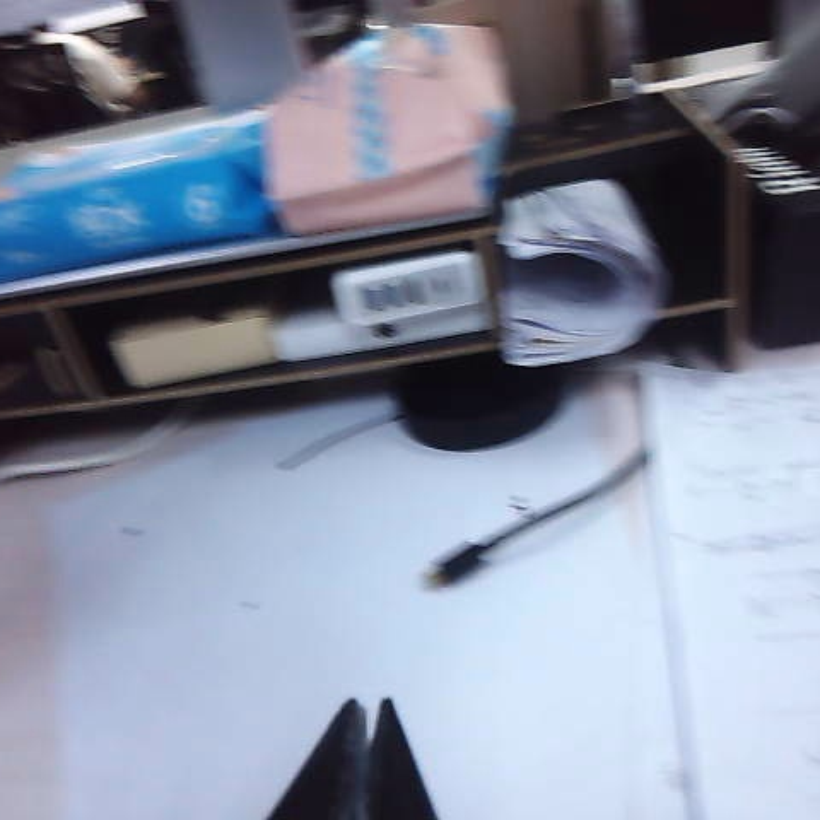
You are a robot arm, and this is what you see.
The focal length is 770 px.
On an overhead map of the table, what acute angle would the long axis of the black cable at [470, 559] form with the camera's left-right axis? 30°.
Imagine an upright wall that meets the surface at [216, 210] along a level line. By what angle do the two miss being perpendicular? 88°.
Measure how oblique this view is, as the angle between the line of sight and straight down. 60°.
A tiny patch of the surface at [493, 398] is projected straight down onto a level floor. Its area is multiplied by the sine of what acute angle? 89°.
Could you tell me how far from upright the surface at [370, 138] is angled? 51°.
